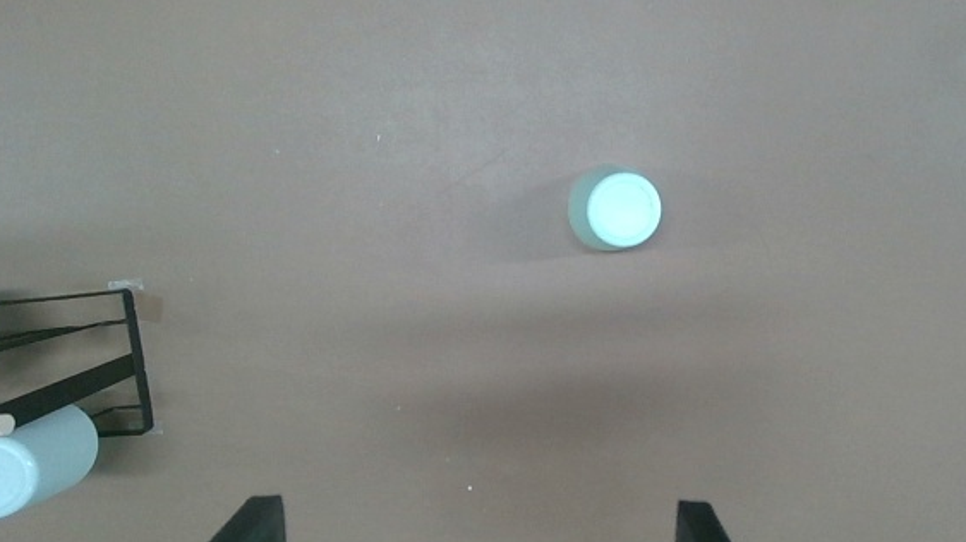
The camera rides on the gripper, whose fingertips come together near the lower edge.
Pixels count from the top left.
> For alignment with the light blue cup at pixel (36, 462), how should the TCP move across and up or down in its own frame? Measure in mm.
324 millimetres to the left, 101 millimetres down
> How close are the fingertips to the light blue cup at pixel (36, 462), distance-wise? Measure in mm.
439 millimetres
